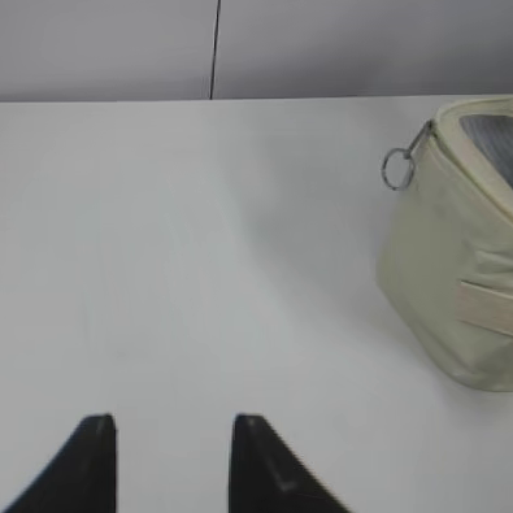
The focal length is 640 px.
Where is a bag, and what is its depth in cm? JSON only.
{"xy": [483, 242], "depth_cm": 37.2}
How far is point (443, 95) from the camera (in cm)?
74.1
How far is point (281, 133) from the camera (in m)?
0.67
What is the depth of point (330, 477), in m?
0.40
